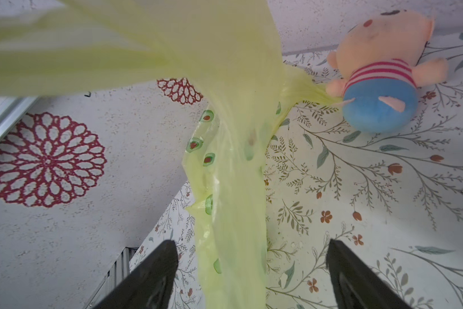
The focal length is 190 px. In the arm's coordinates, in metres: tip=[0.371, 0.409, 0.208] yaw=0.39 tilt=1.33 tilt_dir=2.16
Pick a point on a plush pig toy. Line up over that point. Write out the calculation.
Plush pig toy: pixel (377, 75)
Spot straight below the gripper: (364, 305)
Error right in the picture ≈ 0.118 m
Error up in the picture ≈ 0.200 m
Picture right, in the arm's axes = (cos(yaw), sin(yaw)) = (cos(0.39), sin(0.39)) = (0.925, 0.380)
Picture up, in the arm's axes = (-sin(yaw), cos(yaw)) = (-0.380, 0.925)
Move = error right × picture right + error up × picture up = 0.118 × (0.925, 0.380) + 0.200 × (-0.380, 0.925) = (0.033, 0.230) m
New position = tip + move = (0.371, 0.409) + (0.033, 0.230) = (0.404, 0.639) m
Length of the move = √(0.033² + 0.230²) = 0.232 m
Lined up already (within 0.02 m)? 0.232 ≥ 0.02, so no
